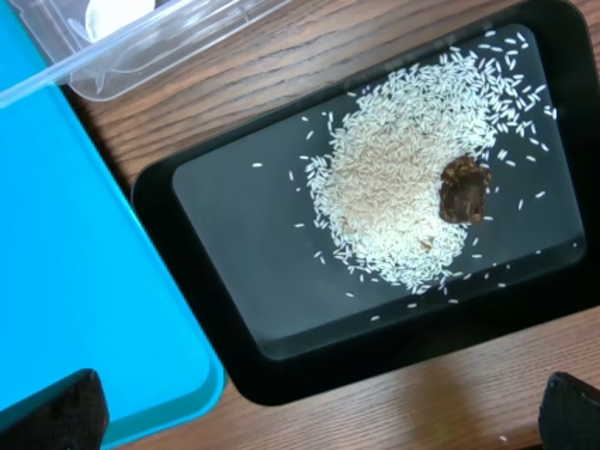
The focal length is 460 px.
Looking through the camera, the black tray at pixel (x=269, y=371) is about 0.350 metres away.
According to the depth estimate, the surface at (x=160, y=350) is 0.361 metres from the camera.
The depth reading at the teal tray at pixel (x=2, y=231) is 0.339 metres.
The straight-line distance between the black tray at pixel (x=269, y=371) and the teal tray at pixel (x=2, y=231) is 0.221 metres.
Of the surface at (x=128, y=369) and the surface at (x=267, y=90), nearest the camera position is the surface at (x=267, y=90).
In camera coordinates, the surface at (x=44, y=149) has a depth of 0.316 metres.
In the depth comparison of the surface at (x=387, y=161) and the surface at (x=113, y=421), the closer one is the surface at (x=387, y=161).
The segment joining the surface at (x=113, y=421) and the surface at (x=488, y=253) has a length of 0.333 metres.
